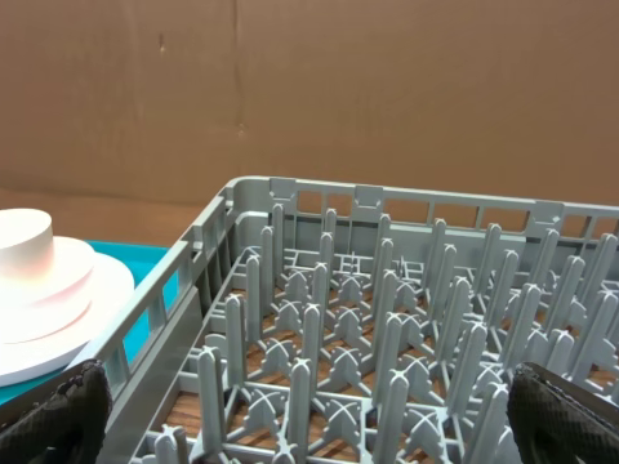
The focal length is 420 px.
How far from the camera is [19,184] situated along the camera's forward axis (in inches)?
26.29

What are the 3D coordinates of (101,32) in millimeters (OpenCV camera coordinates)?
(-277, -265, 548)

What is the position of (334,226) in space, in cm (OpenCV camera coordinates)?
(2.7, -0.6, 44.9)

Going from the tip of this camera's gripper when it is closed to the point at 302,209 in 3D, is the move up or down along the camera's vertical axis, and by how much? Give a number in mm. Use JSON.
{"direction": "up", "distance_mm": 60}

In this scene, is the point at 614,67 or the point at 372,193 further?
the point at 614,67

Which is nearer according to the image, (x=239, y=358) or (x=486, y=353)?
(x=239, y=358)

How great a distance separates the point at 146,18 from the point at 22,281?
376mm

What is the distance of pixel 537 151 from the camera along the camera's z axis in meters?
0.55

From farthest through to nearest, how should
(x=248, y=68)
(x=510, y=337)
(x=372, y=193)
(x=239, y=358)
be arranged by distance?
(x=248, y=68)
(x=372, y=193)
(x=510, y=337)
(x=239, y=358)

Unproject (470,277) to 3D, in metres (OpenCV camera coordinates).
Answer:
(0.174, 0.050, 0.454)

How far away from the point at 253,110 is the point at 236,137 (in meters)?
0.05

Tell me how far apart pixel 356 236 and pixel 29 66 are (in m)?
0.52

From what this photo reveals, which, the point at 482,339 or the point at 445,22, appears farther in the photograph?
the point at 445,22

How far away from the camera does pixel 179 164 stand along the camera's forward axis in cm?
61.9

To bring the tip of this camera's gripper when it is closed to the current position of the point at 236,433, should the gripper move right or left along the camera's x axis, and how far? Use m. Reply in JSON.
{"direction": "left", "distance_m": 0.047}

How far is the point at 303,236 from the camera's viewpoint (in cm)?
48.1

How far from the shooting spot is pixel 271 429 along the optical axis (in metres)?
0.28

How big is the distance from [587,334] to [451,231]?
0.16 meters

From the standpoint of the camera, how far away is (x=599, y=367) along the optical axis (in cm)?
35.2

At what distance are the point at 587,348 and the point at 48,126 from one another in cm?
72.1

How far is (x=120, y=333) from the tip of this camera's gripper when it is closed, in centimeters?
17.6

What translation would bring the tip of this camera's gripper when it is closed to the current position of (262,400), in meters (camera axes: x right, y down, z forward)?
(-0.030, 0.077, 0.182)

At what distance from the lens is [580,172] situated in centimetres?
56.0

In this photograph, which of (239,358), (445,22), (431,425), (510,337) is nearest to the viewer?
(431,425)

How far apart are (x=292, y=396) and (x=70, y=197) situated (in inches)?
22.25

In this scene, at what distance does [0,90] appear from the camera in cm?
60.1

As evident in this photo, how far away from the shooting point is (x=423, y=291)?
43.4 centimetres
